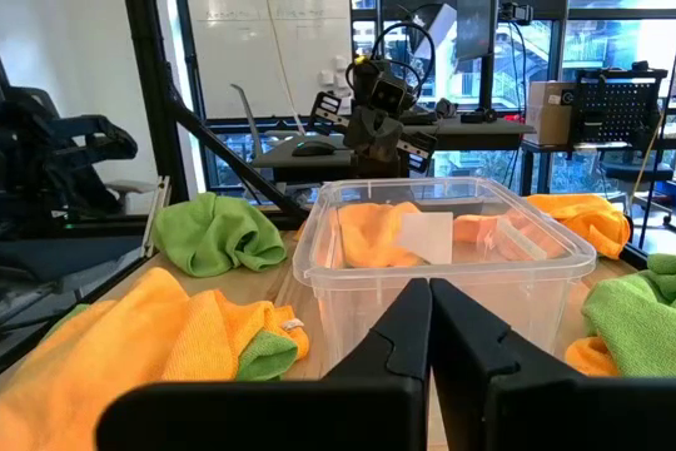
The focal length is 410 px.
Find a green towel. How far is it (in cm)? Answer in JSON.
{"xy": [215, 236], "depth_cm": 58.6}
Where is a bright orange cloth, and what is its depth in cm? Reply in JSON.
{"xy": [588, 356], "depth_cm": 34.0}
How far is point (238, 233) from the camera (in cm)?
57.9
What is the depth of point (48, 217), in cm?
74.5
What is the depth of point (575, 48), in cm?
339.6
